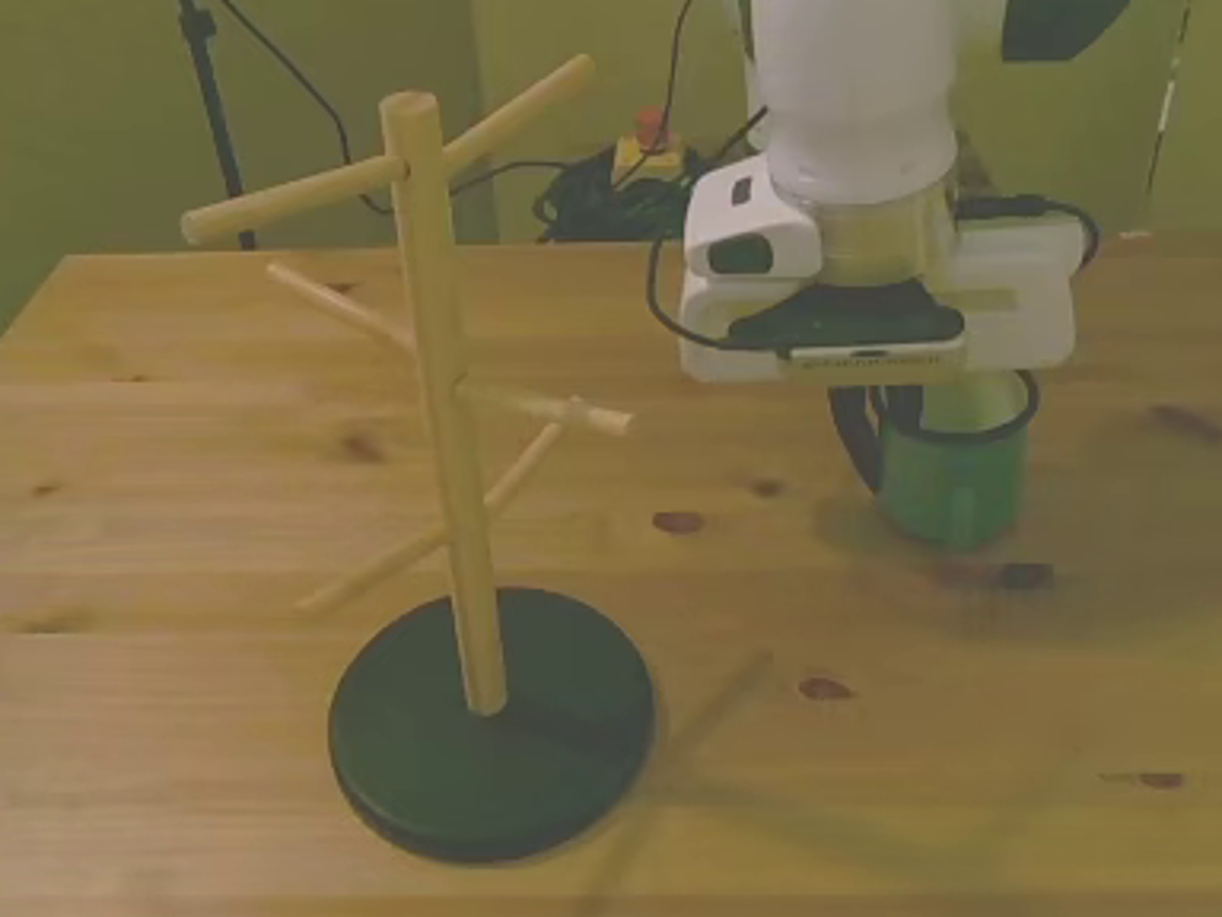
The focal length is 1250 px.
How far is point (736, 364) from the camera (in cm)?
65.2
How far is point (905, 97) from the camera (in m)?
0.519
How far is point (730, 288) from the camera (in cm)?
61.0
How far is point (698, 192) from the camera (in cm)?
62.4
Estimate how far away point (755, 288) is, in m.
0.606
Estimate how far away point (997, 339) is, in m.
0.619
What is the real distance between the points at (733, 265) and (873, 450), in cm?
16.0
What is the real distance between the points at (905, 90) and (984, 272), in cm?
11.9
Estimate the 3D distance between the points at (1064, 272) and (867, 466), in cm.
16.5
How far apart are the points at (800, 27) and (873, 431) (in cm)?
25.6
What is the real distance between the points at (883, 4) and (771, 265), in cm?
14.0
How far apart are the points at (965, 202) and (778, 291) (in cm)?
9.9
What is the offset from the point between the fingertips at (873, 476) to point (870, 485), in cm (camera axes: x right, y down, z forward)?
-0.4, 0.4, -1.0
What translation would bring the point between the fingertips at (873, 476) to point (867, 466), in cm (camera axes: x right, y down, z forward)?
-0.8, -0.8, -2.0
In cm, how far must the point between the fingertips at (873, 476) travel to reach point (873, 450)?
3.3
